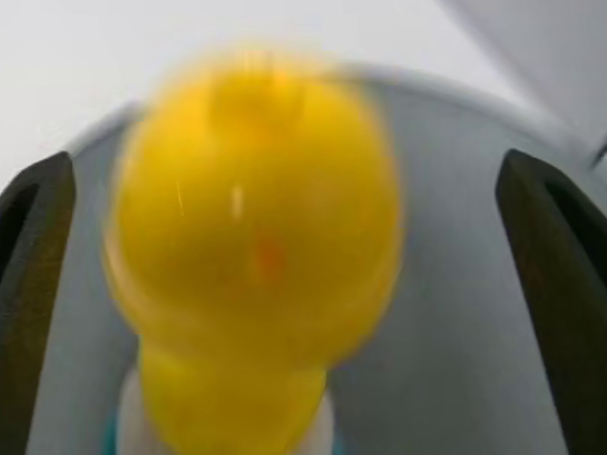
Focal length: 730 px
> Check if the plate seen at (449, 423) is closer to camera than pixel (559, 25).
Yes
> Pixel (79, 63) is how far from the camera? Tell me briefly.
Depth: 32.0cm.
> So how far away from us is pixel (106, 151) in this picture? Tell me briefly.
It's roughly 29.2cm from the lens.
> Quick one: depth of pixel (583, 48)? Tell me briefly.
Estimated at 34.3cm.
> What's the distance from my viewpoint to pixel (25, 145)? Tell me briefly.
Around 28.6cm.
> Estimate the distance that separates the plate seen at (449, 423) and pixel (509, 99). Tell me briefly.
roughly 19.0cm
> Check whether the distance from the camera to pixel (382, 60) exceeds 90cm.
No
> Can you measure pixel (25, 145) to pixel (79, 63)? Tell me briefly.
Close to 5.5cm.
